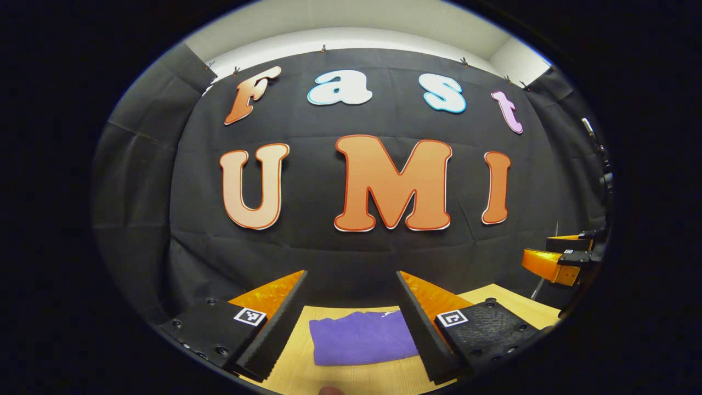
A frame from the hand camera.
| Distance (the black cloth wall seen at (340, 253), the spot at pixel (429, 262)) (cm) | 32.4 |
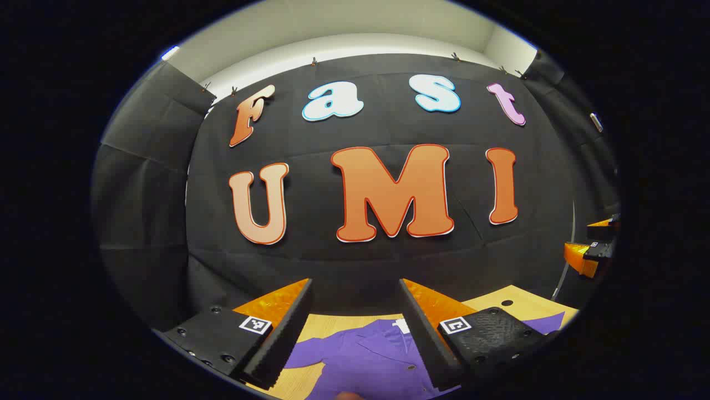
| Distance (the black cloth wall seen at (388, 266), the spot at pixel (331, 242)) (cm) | 21.9 |
